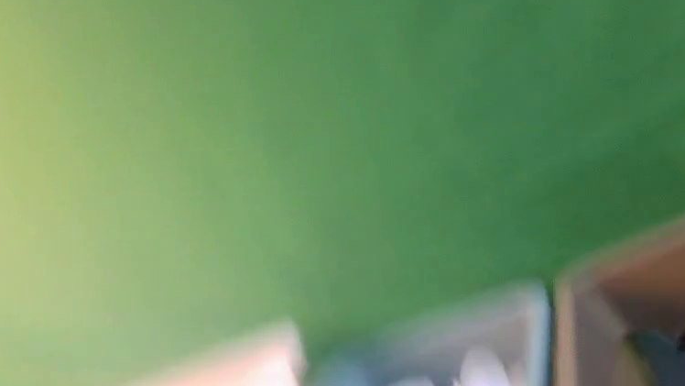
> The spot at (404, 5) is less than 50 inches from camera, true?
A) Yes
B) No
A
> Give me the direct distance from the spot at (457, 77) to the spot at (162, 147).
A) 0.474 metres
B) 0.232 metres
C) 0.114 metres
B
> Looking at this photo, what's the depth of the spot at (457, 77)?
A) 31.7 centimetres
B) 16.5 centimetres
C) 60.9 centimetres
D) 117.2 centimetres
C
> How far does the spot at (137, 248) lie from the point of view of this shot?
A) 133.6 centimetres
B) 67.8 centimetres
B
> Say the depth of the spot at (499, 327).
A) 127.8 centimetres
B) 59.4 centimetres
B
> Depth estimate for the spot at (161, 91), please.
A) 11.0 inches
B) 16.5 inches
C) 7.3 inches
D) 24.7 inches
D
